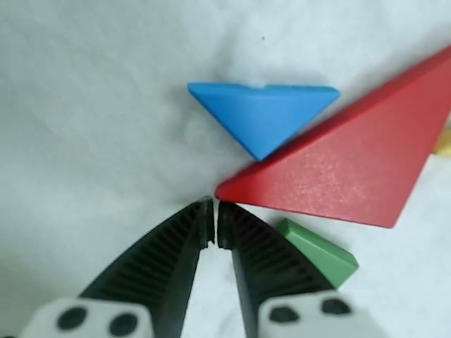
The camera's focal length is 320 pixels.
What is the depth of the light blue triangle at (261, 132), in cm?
10.7
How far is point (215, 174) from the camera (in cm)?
11.9
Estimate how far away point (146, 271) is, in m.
0.090
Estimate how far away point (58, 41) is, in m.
0.100
